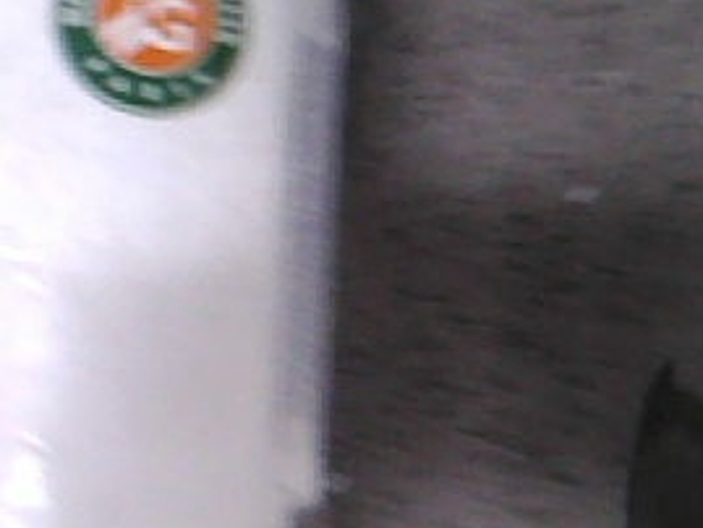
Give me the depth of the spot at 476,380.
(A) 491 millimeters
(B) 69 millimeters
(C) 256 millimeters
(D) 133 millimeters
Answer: (C)
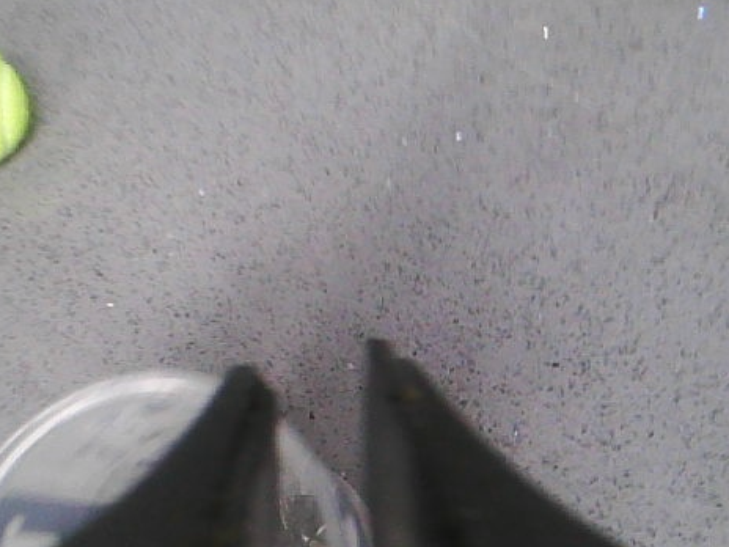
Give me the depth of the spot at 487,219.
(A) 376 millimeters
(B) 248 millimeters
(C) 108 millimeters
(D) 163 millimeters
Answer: (A)
